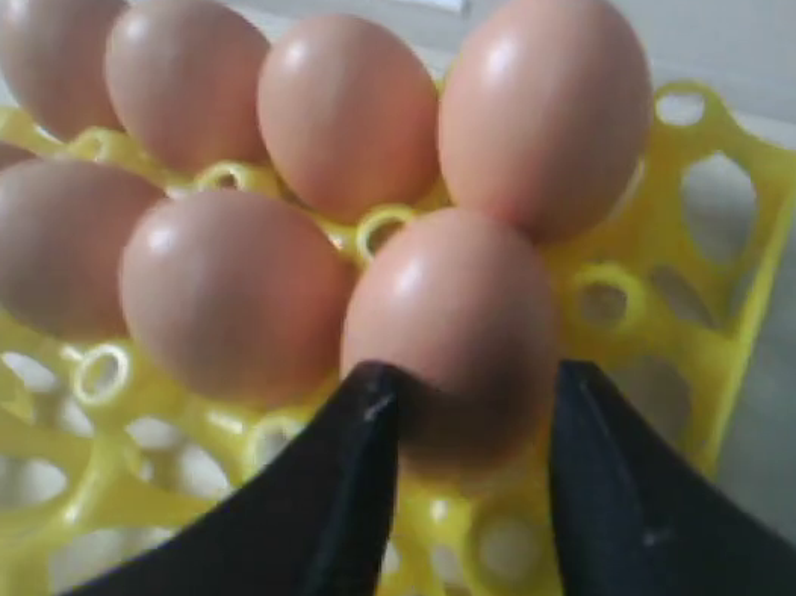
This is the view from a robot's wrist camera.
In this image, the brown egg at 348,96 sits on the gripper's left.
Aligning the claw with the yellow tray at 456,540 in the end effector's frame takes 0.4 centimeters left and 2.9 centimeters down.
As far as I can tell, the brown egg at 348,96 is 15.7 centimeters from the camera.
